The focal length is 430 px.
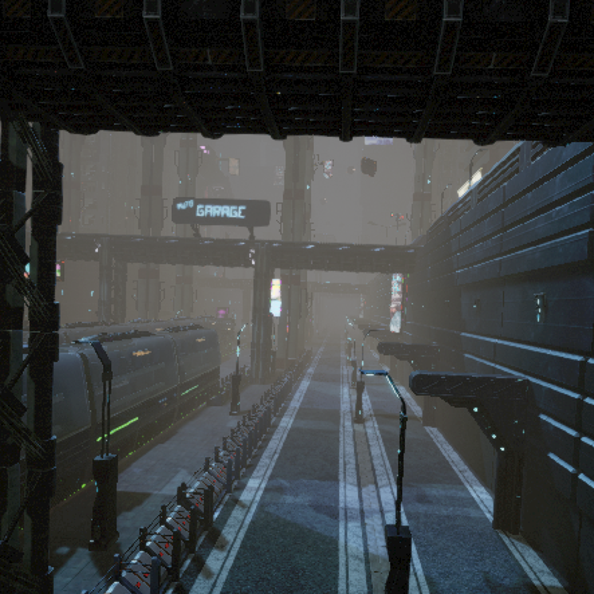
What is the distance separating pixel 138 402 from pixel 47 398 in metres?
10.3

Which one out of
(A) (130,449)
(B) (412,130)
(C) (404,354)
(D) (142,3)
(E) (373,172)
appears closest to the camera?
(D) (142,3)

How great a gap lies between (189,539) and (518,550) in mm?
9461

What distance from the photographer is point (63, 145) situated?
6060cm

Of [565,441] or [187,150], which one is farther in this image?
[187,150]

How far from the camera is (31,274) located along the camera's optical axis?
31.2 feet

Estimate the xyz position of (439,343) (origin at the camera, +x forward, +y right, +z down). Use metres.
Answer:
(25.56, 8.68, 2.92)

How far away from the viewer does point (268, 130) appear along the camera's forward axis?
26.6 feet

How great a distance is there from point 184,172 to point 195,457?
47.5 metres

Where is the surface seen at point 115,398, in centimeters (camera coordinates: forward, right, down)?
(1913, -797, 457)

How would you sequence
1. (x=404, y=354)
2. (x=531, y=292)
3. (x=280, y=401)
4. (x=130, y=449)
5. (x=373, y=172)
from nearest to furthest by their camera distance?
(x=531, y=292), (x=130, y=449), (x=404, y=354), (x=280, y=401), (x=373, y=172)

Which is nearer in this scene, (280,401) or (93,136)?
(280,401)

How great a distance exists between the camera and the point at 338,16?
601 centimetres

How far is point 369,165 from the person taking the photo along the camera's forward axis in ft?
156

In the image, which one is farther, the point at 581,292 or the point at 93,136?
the point at 93,136

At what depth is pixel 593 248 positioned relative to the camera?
10226mm

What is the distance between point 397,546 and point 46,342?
838cm

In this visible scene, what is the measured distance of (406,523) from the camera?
1332 cm

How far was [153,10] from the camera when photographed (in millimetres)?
6141

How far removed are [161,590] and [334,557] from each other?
14.9 ft

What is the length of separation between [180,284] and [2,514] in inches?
1975

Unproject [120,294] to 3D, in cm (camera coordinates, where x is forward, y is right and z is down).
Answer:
(4069, -1631, -9)

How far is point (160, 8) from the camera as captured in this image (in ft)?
20.1
